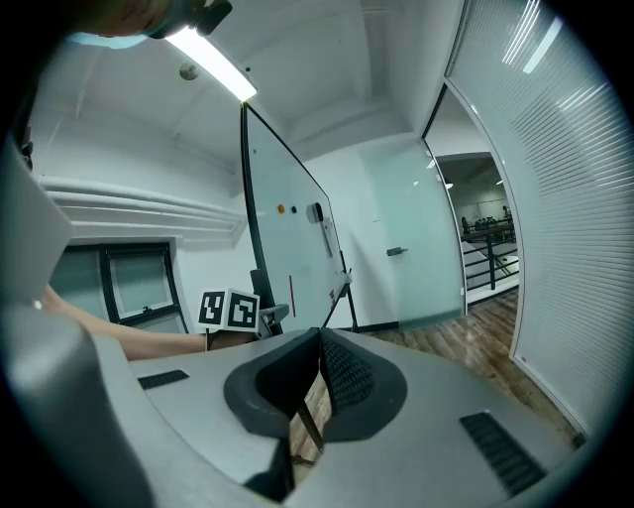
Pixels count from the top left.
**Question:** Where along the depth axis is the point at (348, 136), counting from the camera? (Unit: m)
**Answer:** 1.860 m

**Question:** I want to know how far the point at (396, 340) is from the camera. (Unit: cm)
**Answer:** 150.3 cm

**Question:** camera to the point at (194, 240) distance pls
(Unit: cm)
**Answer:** 177.5 cm

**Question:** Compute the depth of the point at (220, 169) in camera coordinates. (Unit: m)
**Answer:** 2.257 m

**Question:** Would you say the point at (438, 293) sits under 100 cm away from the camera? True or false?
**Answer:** false

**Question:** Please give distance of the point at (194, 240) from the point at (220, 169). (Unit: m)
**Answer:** 1.466 m

